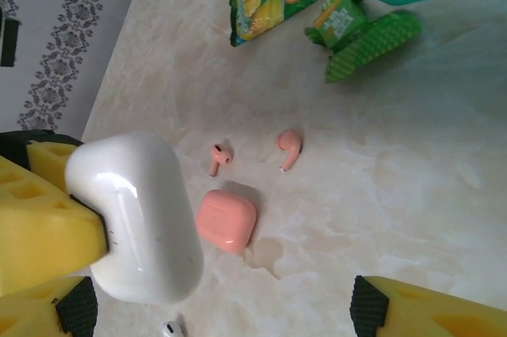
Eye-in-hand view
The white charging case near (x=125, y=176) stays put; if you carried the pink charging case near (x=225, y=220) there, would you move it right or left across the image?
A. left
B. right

A.

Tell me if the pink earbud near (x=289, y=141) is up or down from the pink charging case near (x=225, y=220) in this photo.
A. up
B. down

A.

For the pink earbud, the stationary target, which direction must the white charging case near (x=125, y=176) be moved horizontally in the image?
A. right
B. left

A.

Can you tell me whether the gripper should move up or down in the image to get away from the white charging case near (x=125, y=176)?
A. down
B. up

A.

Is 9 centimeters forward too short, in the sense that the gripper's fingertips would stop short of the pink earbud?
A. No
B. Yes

B.

